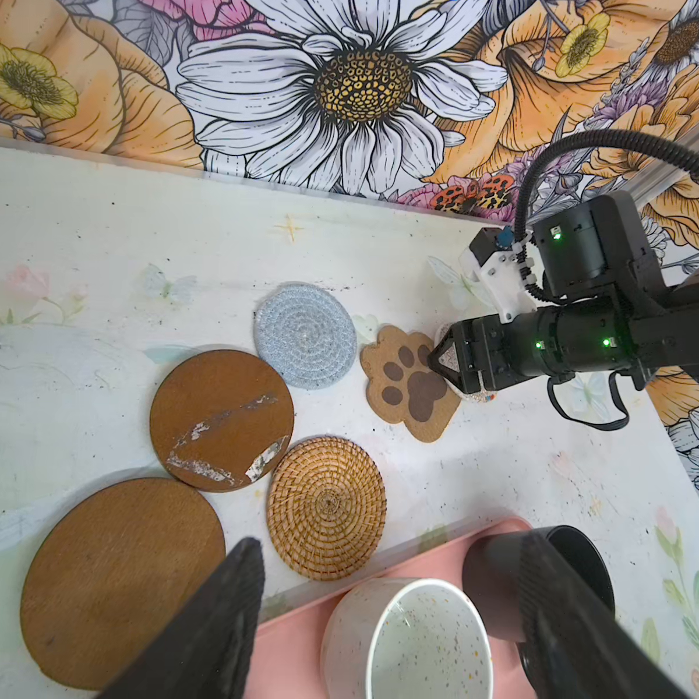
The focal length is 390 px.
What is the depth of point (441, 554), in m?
0.37
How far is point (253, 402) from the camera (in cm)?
33.5
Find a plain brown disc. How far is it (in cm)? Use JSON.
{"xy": [129, 554], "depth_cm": 25.8}
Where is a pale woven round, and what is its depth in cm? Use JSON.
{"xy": [327, 505], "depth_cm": 33.6}
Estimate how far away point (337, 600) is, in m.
0.31
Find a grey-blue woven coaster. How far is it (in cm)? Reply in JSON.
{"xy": [304, 324], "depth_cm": 39.8}
